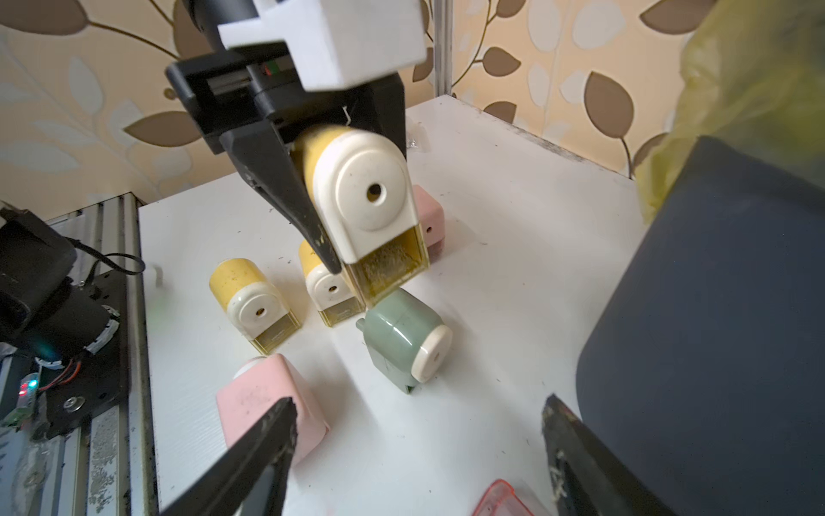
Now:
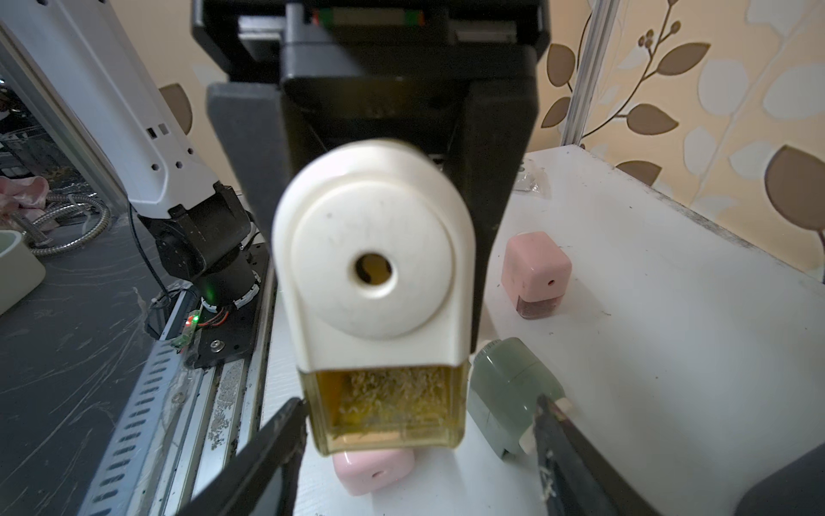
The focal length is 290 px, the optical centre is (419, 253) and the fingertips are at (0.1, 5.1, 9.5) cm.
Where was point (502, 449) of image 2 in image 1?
[405, 386]
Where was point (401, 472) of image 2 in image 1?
[312, 444]
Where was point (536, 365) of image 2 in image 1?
[414, 306]
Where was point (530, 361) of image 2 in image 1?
[409, 304]
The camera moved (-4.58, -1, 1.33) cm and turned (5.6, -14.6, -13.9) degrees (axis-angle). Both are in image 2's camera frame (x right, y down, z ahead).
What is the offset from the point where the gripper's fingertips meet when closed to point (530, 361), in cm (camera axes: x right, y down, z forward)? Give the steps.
In image 1: (409, 304)
Lens distortion: small
With the camera's turn undone = (409, 304) rotated by (-5.6, 14.6, 13.9) degrees = (468, 340)
Disparity in x = 468 - 530 = -62 px
Pixels from centre = 468 - 419 = 49 px
Depth = (focal length × move right - pixels from centre × move ahead) / disparity = (290 × (-4.58) - 49 × 1.33) / (-62) = (-1328.2 - 65.17) / (-62) = -1393.37 / (-62) = 22.5 cm
Right of the camera ≈ 8.7 cm
Down from the camera ≈ 7.9 cm
Offset = (right, down, depth) - fingertips = (8.7, 7.9, 22.5) - (0.1, 5.1, 9.5) = (8.6, 2.8, 13.0) cm
Between the fingers? no
